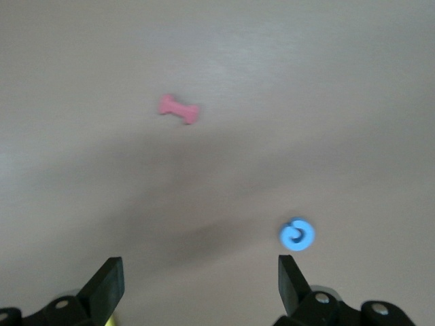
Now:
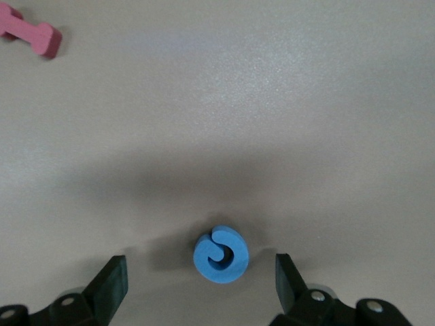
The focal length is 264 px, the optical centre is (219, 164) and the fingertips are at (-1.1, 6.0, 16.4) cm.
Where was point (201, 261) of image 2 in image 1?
[284, 239]
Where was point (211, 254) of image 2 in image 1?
[291, 234]
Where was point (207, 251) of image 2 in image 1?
[288, 233]
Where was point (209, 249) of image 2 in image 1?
[289, 232]
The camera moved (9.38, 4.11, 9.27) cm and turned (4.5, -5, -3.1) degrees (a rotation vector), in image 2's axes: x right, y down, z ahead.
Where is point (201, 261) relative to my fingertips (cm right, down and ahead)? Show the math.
In image 1: (284, 239)
Lens distortion: small
Corrected for the turn = (284, 239) rotated by (-4.5, 5, 3.1) degrees = (306, 269)
Parallax in x = 306 - 201 = 105 px
Pixels from centre = 306 - 219 = 87 px
Depth = (focal length * move right - pixels from centre * move ahead) / parallax = (264 * 9.38 - 87 * 9.27) / 105 = (2476.32 - 806.49) / 105 = 1669.83 / 105 = 15.9 cm
Right of the camera = (x - centre x) * depth / focal length = (201 - 219) * 15.9 / 264 = -1.1 cm
Down from the camera = (y - centre y) * depth / focal length = (261 - 164) * 15.9 / 264 = 5.8 cm
Offset = (right, down, depth) - fingertips = (-1.1, 5.8, 15.9) - (-1.1, 6.0, 16.4) = (0.0, -0.2, -0.5) cm
Would the fingertips close on that exact spot? yes
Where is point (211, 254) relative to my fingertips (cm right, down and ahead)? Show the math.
In image 1: (291, 234)
Lens distortion: small
Corrected for the turn = (291, 234) rotated by (-4.5, 5, 3.1) degrees = (314, 264)
Parallax in x = 314 - 211 = 103 px
Pixels from centre = 314 - 219 = 95 px
Depth = (focal length * move right - pixels from centre * move ahead) / parallax = (264 * 9.38 - 95 * 9.27) / 103 = (2476.32 - 880.65) / 103 = 1595.67 / 103 = 15.5 cm
Right of the camera = (x - centre x) * depth / focal length = (211 - 219) * 15.5 / 264 = -0.5 cm
Down from the camera = (y - centre y) * depth / focal length = (254 - 164) * 15.5 / 264 = 5.3 cm
Offset = (right, down, depth) - fingertips = (-0.5, 5.3, 15.5) - (-1.1, 6.0, 16.4) = (0.6, -0.7, -0.9) cm
Would the fingertips close on that exact spot? yes
